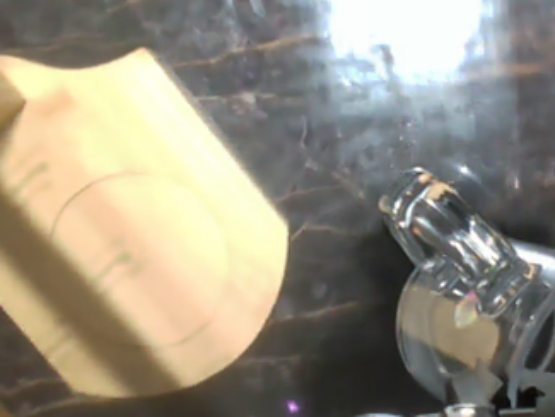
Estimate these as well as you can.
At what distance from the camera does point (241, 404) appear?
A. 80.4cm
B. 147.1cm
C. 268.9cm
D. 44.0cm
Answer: D.
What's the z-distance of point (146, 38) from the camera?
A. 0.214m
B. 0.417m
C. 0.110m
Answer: B.
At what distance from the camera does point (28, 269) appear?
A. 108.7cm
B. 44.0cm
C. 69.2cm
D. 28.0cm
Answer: B.
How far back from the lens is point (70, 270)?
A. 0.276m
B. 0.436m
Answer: B.
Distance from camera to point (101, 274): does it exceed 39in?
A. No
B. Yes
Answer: A.
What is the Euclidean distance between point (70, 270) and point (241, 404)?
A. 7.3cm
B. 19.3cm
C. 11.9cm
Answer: C.
